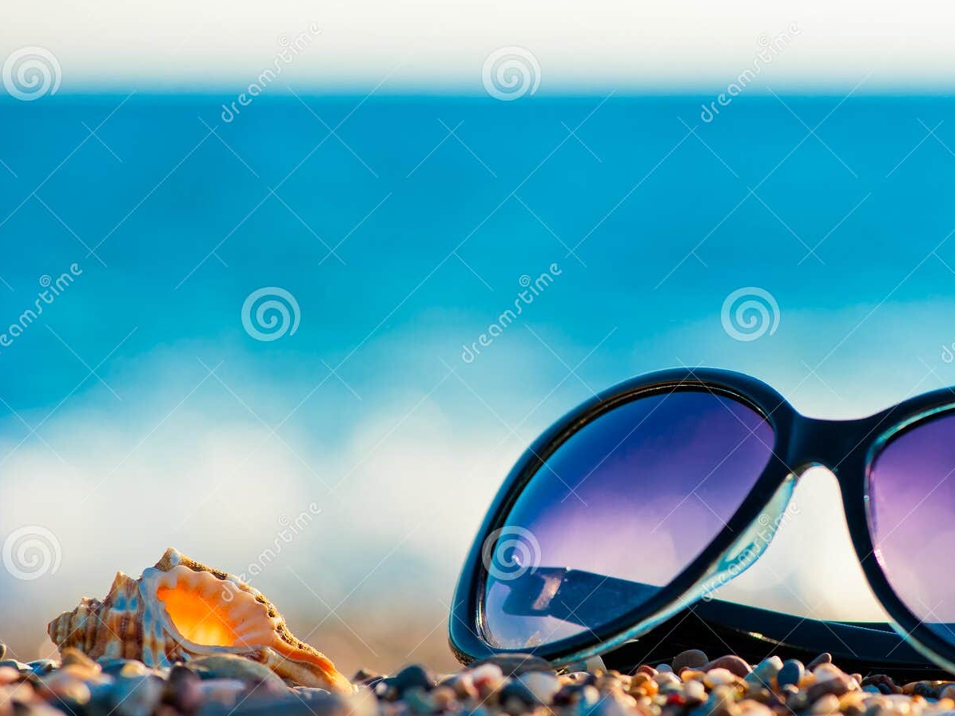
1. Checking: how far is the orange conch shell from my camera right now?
31.0cm.
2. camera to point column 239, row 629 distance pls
30.8cm.
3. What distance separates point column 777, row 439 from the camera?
31.3cm.
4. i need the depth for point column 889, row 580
29.5cm.
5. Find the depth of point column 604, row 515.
32.8cm.
